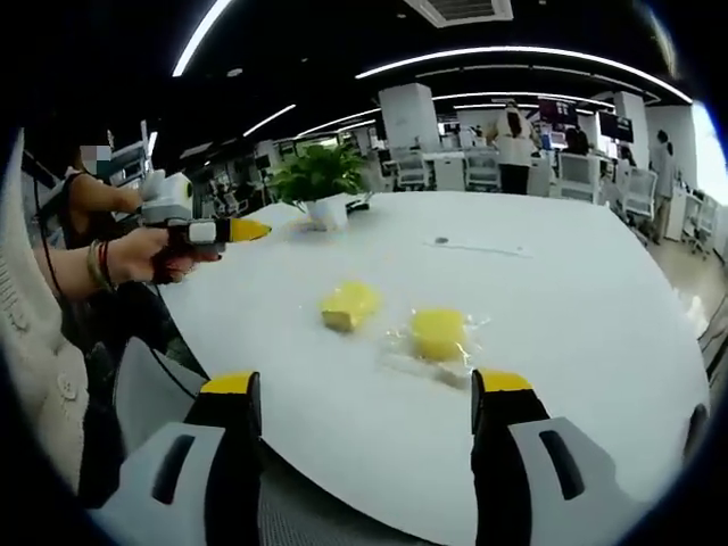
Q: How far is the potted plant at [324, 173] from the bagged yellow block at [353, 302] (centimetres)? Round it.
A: The distance is about 55 cm.
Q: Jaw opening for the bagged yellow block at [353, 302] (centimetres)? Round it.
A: 10 cm wide.
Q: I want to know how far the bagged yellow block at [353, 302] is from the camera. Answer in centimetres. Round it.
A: 40 cm or so.
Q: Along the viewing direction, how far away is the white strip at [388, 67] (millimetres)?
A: Around 3254 mm.
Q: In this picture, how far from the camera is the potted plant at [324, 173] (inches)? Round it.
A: 30 in from the camera.
